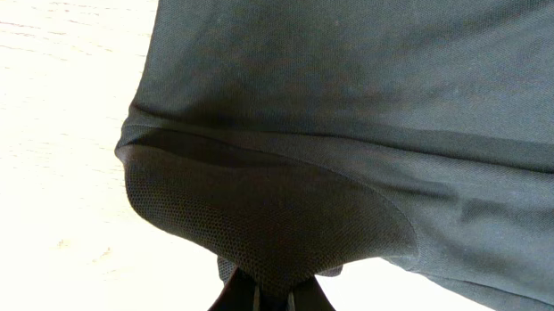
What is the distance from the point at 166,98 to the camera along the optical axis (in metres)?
0.18

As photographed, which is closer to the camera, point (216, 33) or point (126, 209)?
point (216, 33)

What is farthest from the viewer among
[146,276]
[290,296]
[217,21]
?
[146,276]

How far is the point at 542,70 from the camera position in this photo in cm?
16.1

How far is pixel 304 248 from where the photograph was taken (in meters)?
0.09

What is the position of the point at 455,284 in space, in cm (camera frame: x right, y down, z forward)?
(13.4, 9.7, 21.5)

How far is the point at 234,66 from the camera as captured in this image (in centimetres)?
17.1

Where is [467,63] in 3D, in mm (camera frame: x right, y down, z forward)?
(108, -52, 162)

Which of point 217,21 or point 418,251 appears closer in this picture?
point 217,21

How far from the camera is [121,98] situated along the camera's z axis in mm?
187

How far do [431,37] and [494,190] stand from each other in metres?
0.11

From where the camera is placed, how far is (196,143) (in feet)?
0.59

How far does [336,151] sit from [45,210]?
222mm

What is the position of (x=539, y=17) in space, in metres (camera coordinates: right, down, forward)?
(0.141, -0.074, 0.154)

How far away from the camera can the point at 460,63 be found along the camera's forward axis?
0.533ft

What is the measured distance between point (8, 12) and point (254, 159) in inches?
6.80

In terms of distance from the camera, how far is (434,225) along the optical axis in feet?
0.64

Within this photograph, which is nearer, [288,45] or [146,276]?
[288,45]

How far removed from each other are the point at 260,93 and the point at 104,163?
122mm

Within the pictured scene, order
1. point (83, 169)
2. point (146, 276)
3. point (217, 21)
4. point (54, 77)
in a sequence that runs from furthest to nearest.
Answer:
point (146, 276), point (83, 169), point (54, 77), point (217, 21)

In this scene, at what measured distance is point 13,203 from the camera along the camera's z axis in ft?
0.72

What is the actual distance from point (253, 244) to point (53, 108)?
189mm

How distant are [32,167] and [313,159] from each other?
20.2 cm
